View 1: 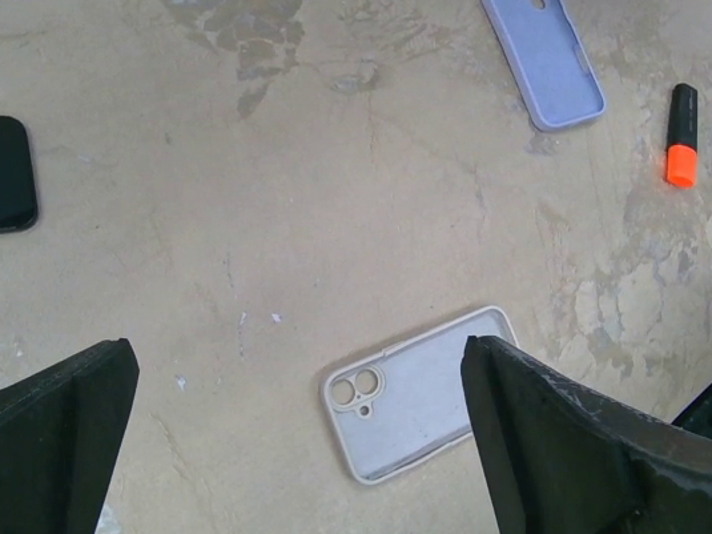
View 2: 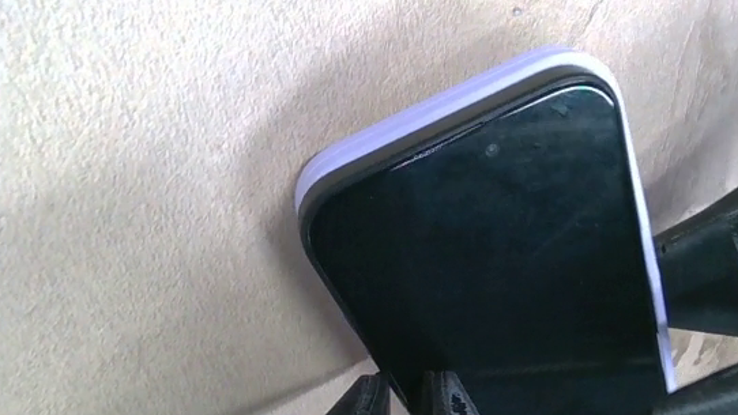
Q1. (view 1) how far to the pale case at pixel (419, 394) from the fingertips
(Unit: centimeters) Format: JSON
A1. {"answer_cm": 25.8}

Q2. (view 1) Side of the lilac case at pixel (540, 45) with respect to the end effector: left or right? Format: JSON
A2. {"answer": "right"}

